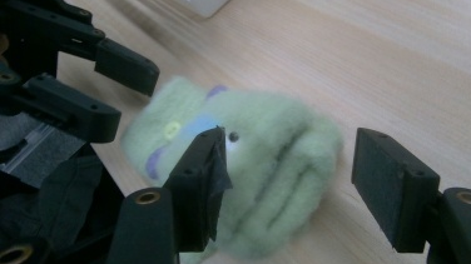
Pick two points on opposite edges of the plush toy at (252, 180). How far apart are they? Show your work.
Real size ≈ 9.5 cm
Edges: (204, 90), (285, 242)
Size in the image = √((285 - 204)² + (242 - 90)²) = 172 px
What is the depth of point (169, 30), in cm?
24.3
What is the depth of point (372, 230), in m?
0.13
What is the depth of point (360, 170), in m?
0.10
